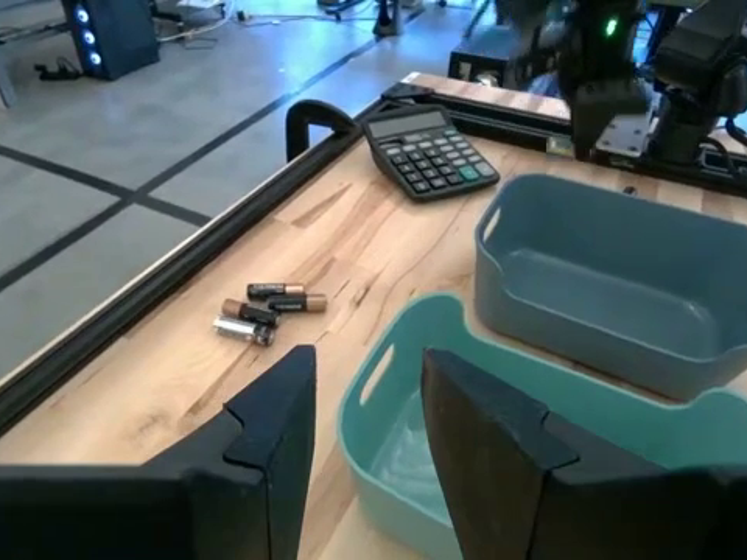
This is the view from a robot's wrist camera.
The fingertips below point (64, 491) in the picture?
no
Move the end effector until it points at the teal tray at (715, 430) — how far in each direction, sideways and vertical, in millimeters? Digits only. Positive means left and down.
[-204, 114]
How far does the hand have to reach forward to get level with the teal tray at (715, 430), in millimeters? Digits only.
135
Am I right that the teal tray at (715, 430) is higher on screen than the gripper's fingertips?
no
